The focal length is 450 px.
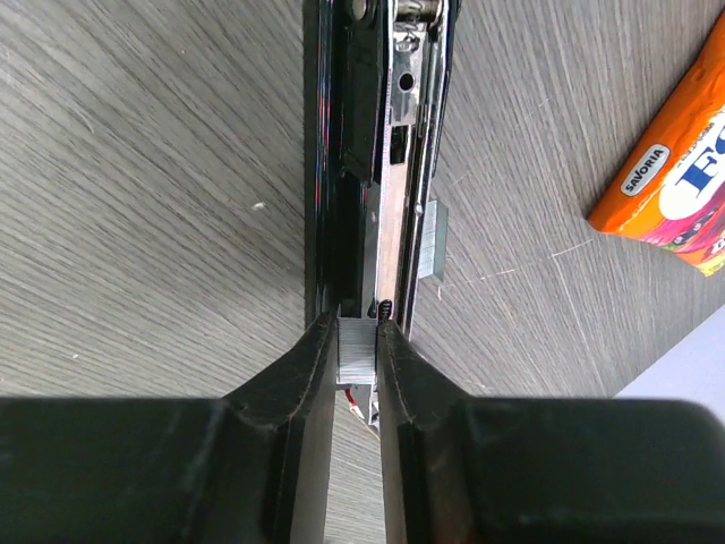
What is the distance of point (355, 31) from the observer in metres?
0.10

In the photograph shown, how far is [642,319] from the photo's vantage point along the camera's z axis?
32.5 centimetres

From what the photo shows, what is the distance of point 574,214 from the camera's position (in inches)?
8.38

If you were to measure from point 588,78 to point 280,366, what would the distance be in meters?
0.16

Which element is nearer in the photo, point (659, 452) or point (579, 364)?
point (659, 452)

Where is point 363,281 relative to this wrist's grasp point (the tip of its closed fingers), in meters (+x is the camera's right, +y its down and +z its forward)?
(0.002, -0.015, -0.012)

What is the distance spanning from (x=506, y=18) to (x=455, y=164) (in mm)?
48

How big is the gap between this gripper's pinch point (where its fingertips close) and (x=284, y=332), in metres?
0.04

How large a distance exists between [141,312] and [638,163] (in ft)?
0.68

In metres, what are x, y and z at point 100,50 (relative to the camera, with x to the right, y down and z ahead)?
(-0.059, -0.049, 0.097)

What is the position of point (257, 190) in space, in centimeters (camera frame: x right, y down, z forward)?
(-3.2, -2.4, 13.3)

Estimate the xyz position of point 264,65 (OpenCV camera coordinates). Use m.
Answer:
(-0.026, -0.054, 0.114)

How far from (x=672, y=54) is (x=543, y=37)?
7.5cm

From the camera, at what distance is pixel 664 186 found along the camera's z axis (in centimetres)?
18.9

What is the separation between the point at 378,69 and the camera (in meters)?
0.10

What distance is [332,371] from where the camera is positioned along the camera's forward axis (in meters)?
0.11

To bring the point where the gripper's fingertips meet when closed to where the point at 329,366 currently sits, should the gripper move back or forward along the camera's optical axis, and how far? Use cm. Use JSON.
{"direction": "back", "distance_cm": 4.4}

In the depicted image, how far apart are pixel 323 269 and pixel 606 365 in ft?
0.97

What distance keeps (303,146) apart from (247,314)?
63 mm

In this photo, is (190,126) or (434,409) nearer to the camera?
(434,409)

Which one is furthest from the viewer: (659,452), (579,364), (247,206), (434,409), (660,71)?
(579,364)

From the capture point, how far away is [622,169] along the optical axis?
204mm

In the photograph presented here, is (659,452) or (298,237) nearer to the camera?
(659,452)

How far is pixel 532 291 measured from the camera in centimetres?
23.4

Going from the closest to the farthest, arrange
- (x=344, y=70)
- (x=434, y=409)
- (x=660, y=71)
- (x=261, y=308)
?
(x=434, y=409)
(x=344, y=70)
(x=261, y=308)
(x=660, y=71)

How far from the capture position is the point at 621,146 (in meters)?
0.20

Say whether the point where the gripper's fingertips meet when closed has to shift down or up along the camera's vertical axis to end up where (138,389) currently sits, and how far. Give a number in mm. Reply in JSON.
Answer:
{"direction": "down", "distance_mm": 23}
